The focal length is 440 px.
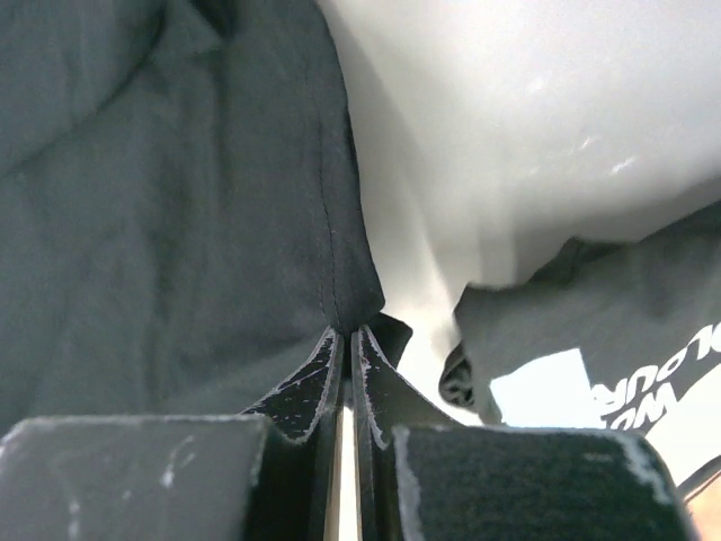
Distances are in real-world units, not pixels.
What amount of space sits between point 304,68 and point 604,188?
0.415ft

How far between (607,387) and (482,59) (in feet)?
0.417

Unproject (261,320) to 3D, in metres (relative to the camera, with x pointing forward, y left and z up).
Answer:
(0.211, 0.047, -0.022)

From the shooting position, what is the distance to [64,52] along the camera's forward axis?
18.4 cm

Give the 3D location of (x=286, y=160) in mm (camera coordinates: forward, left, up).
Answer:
(190, 32, 49)

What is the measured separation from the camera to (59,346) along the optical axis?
0.761ft

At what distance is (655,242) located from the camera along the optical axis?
0.148 meters

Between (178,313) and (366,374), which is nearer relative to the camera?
(366,374)

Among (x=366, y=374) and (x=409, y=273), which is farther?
(x=409, y=273)

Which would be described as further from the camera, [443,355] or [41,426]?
[443,355]

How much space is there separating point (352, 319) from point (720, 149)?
14.6cm

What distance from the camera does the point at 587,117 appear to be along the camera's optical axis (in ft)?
0.531

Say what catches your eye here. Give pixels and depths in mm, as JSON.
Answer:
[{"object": "black t-shirt", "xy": [169, 203], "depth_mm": 203}]

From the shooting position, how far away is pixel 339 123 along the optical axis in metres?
0.178

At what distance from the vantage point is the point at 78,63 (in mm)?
183

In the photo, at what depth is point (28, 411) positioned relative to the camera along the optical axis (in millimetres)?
249

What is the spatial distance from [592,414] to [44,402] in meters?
0.277

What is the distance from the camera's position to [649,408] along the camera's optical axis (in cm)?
16.3
